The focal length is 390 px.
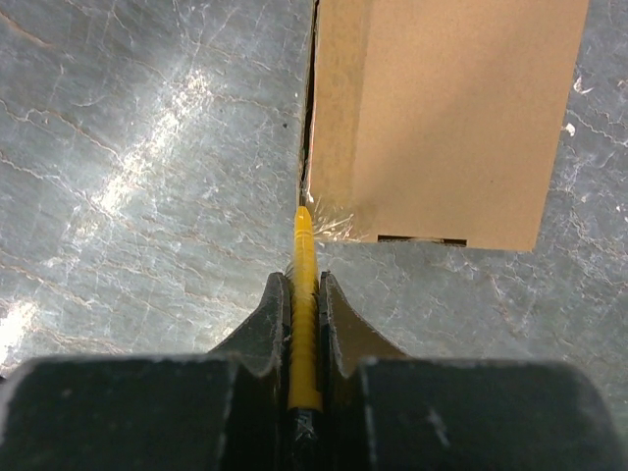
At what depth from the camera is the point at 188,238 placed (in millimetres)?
229

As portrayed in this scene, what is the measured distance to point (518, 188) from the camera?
211mm

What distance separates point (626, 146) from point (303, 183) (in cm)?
20.3

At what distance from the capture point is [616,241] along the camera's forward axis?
0.252 metres

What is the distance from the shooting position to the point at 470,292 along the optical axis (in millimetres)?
252

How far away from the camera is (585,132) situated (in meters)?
0.232

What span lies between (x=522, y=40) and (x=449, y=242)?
0.359 ft

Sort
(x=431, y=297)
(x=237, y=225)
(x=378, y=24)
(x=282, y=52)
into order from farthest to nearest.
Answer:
(x=431, y=297), (x=237, y=225), (x=282, y=52), (x=378, y=24)

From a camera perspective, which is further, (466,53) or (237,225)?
(237,225)

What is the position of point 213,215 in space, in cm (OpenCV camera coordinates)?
(-5.8, -1.2, 22.6)

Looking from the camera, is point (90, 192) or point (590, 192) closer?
point (90, 192)

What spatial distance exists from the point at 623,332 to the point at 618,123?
0.479 ft

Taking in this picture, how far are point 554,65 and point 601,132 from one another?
0.230 ft

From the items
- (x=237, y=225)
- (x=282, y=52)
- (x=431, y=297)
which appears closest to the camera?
(x=282, y=52)

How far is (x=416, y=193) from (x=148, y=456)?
0.192 metres

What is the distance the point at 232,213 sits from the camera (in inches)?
8.94

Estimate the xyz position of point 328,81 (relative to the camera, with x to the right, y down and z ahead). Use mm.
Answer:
(8, -78, 193)

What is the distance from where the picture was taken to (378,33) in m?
0.185

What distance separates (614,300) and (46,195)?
370 millimetres

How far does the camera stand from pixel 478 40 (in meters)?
0.188

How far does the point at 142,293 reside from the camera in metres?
0.234

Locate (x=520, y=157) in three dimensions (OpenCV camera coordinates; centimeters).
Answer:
(11.3, -4.3, 20.6)
